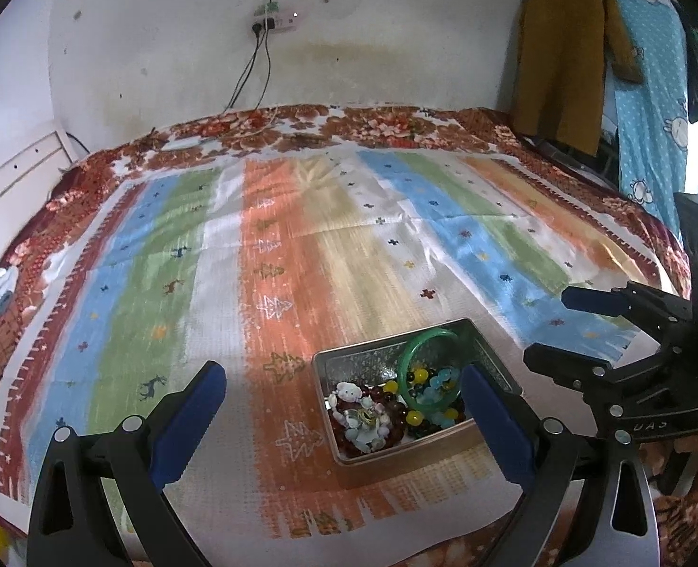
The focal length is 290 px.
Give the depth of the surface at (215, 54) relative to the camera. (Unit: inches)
29.1 in
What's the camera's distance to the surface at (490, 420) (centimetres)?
8.1 cm
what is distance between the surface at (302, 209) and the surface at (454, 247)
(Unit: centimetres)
27.6 cm
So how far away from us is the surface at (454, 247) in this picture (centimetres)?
44.9 cm
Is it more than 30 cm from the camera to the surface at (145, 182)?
yes
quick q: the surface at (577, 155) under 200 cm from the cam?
yes
